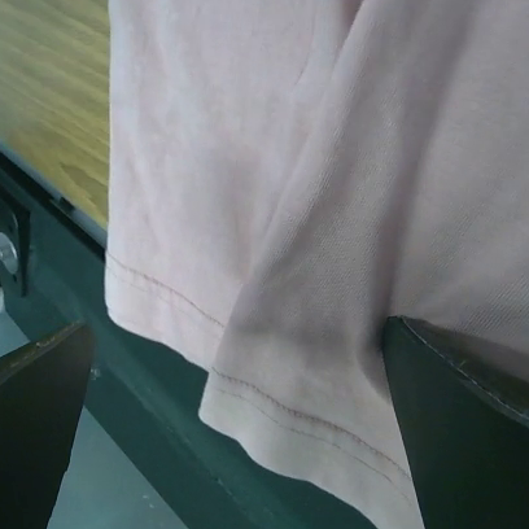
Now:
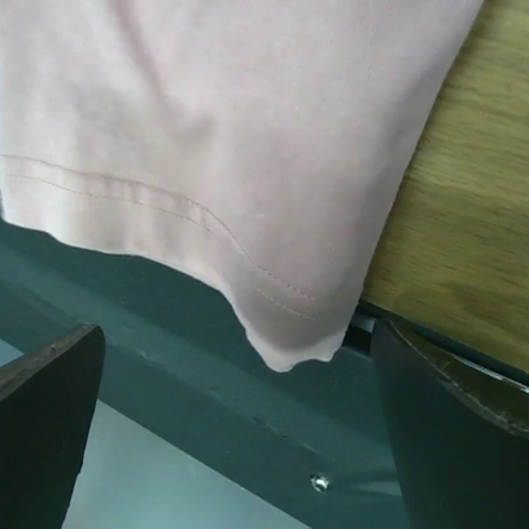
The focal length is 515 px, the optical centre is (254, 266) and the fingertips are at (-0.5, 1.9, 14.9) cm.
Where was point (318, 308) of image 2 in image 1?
out of view
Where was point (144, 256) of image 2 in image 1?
[328, 491]
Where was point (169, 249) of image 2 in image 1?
[356, 493]
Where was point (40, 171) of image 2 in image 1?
[251, 396]
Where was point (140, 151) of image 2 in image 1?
[354, 403]
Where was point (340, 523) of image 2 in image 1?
out of view
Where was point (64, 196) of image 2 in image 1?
[267, 422]
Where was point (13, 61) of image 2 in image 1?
[260, 307]
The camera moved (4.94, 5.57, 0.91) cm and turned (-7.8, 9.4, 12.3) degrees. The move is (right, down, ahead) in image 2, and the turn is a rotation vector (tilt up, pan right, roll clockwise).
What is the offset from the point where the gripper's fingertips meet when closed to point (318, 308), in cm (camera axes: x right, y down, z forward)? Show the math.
Same point in image 1: out of view, so can't triangulate
Estimated depth ≈ 15.3 cm
Right of the camera = (x - centre x) * depth / focal length = (318 - 254) * 15.3 / 515 = 1.9 cm
Down from the camera = (y - centre y) * depth / focal length = (308 - 266) * 15.3 / 515 = 1.2 cm
Offset = (right, down, depth) - fingertips = (1.9, 1.2, 15.3) - (-0.5, 1.9, 14.9) = (2.4, -0.7, 0.4) cm
Would closing now pinch that exact spot? maybe
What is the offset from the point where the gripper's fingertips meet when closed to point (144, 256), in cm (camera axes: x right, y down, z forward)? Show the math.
Same point in image 1: (328, 491)
Lens distortion: small
Corrected for the turn = (328, 491) rotated by (7.8, -9.4, -12.3) degrees = (278, 399)
Parallax in y = 399 - 256 = 143 px
Pixels from centre = 399 - 266 = 133 px
Depth = (focal length * move down - pixels from centre * move ahead) / parallax = (515 * 5.57 - 133 * 0.91) / 143 = (2868.55 - 121.03) / 143 = 2747.52 / 143 = 19.2 cm
Right of the camera = (x - centre x) * depth / focal length = (144 - 254) * 19.2 / 515 = -4.1 cm
Down from the camera = (y - centre y) * depth / focal length = (256 - 266) * 19.2 / 515 = -0.4 cm
Offset = (right, down, depth) - fingertips = (-4.1, -0.4, 19.2) - (-0.5, 1.9, 14.9) = (-3.6, -2.3, 4.3) cm
Would closing now pinch that exact spot? no
